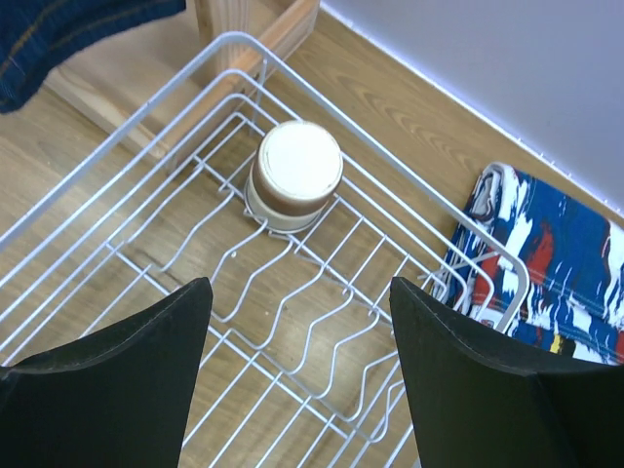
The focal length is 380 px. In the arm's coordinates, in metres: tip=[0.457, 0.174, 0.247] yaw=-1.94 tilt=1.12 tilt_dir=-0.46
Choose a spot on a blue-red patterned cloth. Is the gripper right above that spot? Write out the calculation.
Blue-red patterned cloth: at (570, 248)
Going straight down, the gripper lands at: (263, 311)
Offset right in the picture ≈ 0.315 m
Offset up in the picture ≈ 0.063 m
Picture right, in the arm's axes = (cos(yaw), sin(yaw)) = (cos(-1.94), sin(-1.94)) = (-0.361, -0.933)
Picture up, in the arm's axes = (-sin(yaw), cos(yaw)) = (0.933, -0.361)
Move = offset right * picture right + offset up * picture up = 0.315 * (-0.361, -0.933) + 0.063 * (0.933, -0.361) = (-0.055, -0.317) m
New position = tip + move = (0.457, 0.174) + (-0.055, -0.317) = (0.402, -0.143) m
Length of the move = sqrt((-0.055)^2 + (-0.317)^2) = 0.322 m
Lined up (within 0.02 m)? 0.322 >= 0.02, so no
